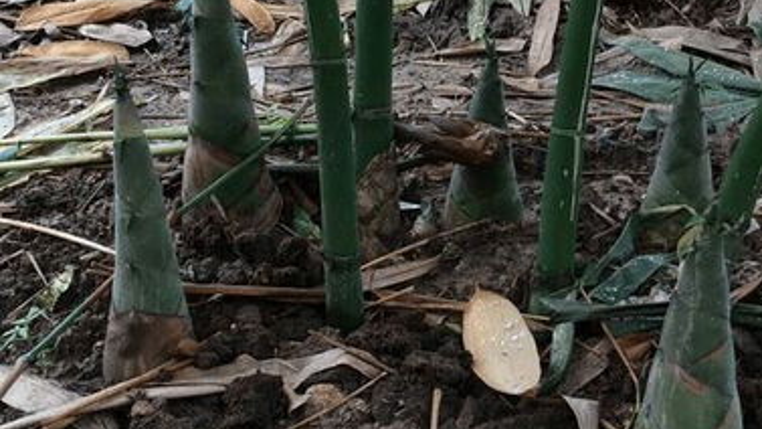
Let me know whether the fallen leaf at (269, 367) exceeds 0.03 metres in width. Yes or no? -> yes
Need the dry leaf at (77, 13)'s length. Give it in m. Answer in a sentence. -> That's around 0.22 metres.
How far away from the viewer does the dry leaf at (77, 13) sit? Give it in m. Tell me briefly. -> About 2.69 metres.
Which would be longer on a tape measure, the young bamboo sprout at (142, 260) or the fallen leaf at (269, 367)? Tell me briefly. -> Looks like the young bamboo sprout.
